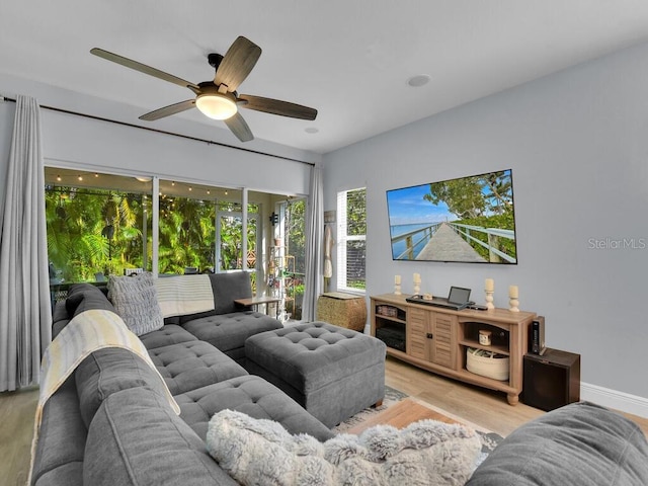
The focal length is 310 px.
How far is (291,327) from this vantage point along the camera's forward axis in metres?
2.63

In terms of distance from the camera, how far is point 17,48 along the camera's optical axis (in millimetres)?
2297

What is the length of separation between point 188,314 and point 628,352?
3689 mm

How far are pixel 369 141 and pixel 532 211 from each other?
2212 mm

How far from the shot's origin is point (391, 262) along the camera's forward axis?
152 inches

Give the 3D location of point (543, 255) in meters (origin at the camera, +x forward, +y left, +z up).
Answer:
(2.67, -1.89, -0.11)

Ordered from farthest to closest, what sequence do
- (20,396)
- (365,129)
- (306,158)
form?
(306,158), (365,129), (20,396)

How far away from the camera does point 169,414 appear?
74 centimetres

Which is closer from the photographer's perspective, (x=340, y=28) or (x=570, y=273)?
(x=340, y=28)

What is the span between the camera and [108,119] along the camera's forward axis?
309 cm

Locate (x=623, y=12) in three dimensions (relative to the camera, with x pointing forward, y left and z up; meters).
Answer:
(1.92, -1.86, 1.43)

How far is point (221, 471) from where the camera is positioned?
0.60 metres

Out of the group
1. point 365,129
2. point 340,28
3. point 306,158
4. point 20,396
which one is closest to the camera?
point 340,28

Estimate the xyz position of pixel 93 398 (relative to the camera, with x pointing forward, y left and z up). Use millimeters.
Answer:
(794, 591, -399)

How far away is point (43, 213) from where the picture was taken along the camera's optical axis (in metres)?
2.71

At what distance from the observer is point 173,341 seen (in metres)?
2.42

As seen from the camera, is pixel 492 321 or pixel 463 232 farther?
pixel 463 232

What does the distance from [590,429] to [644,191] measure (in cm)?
247

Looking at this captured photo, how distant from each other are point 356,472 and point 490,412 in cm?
224

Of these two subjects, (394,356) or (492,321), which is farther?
(394,356)

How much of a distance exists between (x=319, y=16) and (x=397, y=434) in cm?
228

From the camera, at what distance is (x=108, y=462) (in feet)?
1.83

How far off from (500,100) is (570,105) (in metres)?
0.57
